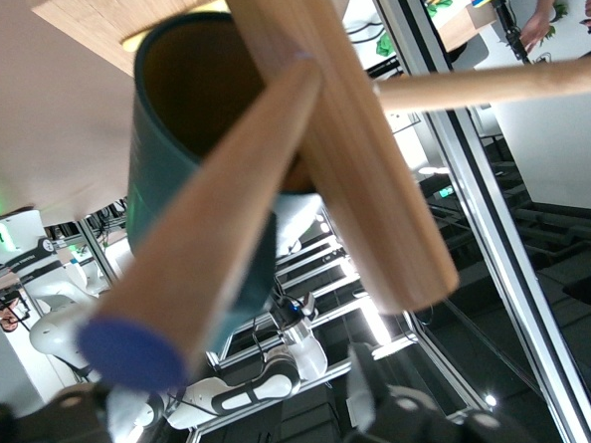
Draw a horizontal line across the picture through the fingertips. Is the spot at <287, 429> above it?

no

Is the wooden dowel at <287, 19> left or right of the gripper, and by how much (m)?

right by 0.013 m

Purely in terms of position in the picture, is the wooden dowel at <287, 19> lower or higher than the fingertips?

higher

